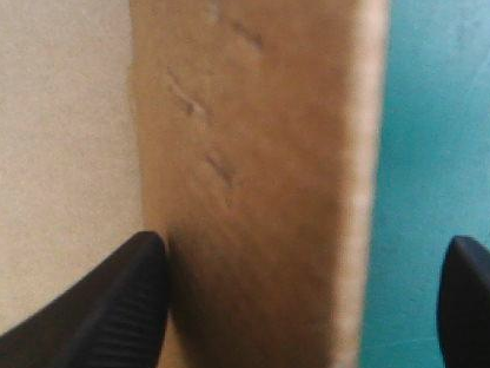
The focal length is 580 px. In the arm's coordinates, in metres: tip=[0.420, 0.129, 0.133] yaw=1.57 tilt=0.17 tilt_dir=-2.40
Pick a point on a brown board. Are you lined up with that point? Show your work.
Brown board: pixel (240, 197)
Spot straight below the gripper: (303, 275)
Error right in the image ≈ -0.009 m
Error up in the image ≈ 0.025 m
Image right, in the arm's axes = (cos(yaw), sin(yaw)) = (cos(1.57), sin(1.57)) = (0.001, 1.000)
Image up, in the arm's axes = (-sin(yaw), cos(yaw)) = (-1.000, 0.001)
Move = error right × image right + error up × image up = -0.009 × (0.001, 1.000) + 0.025 × (-1.000, 0.001) = (-0.025, -0.009) m
Target = tip + move = (0.420, 0.129) + (-0.025, -0.009) = (0.395, 0.120) m
Length of the move = √((-0.025)² + (-0.009)²) = 0.027 m
Lined up (within 0.02 m)? 0.027 ≥ 0.02, so no
